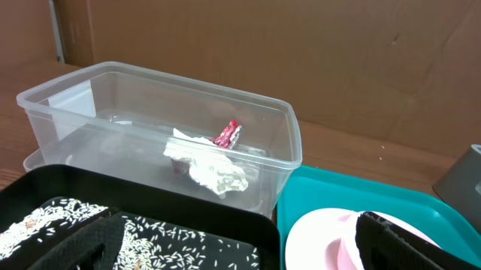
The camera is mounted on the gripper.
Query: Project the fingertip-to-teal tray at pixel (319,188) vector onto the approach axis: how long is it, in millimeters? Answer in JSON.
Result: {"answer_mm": 246}
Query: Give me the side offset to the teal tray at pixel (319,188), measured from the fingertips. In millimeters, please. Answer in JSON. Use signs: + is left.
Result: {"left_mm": -127}
